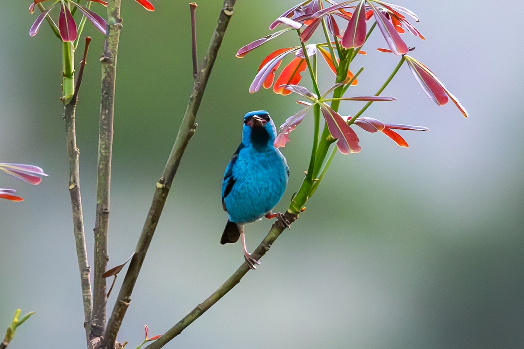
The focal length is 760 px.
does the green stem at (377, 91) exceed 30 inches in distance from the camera No.
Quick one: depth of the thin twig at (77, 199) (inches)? Its depth is about 24.1 inches.
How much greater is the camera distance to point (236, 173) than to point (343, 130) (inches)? It's 8.7 inches farther away.
